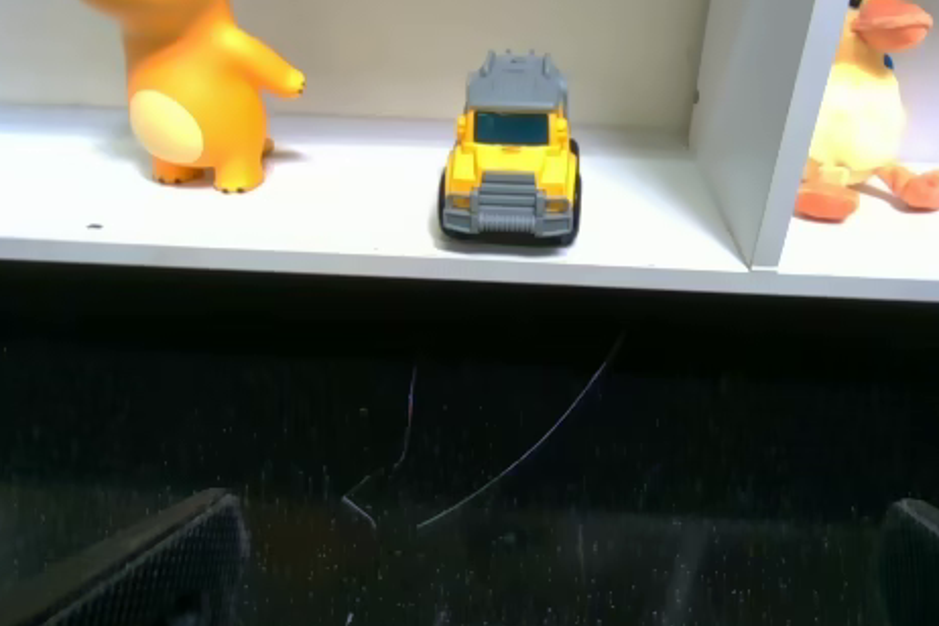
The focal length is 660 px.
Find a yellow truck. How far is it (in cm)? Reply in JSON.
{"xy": [509, 181], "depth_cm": 27.1}
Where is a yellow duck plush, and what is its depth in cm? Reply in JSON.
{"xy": [889, 23], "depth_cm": 31.9}
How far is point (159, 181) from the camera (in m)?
0.354
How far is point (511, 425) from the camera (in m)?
0.341
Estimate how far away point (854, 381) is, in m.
0.379
